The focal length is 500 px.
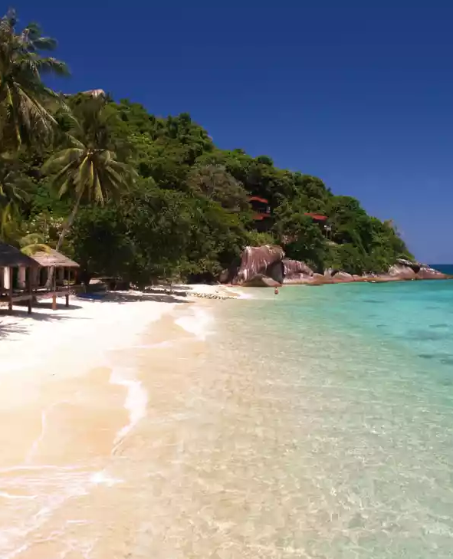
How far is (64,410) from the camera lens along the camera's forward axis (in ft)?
18.5

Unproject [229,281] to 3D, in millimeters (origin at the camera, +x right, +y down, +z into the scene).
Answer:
(240, 115, 38781)

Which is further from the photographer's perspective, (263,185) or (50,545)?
(263,185)

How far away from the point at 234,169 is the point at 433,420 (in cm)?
4625

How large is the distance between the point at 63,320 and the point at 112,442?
344 inches

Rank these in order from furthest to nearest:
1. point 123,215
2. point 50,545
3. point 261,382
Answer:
point 123,215 > point 261,382 > point 50,545

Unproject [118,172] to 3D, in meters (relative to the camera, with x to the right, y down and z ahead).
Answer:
(-4.42, -4.40, 20.33)

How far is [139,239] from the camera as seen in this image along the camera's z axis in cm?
2109

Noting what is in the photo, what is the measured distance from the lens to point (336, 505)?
12.8 ft

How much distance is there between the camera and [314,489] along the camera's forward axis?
4152mm

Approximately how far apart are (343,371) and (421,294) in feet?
92.3

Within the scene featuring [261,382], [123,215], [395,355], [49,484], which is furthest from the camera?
[123,215]

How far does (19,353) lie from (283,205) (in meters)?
43.1

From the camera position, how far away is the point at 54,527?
3.36 meters

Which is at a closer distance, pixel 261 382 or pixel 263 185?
pixel 261 382

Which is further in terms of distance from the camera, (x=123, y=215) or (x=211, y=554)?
(x=123, y=215)

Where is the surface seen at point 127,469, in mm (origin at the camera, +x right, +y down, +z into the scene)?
(-860, 1653, 4324)

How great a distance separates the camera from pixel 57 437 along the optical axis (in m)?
4.88

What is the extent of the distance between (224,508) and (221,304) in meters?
18.4

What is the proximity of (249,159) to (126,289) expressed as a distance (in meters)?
31.7

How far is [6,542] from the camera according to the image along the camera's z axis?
3141 mm

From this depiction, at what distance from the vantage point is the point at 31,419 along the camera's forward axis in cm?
526

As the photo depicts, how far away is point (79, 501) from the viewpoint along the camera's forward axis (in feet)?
12.2
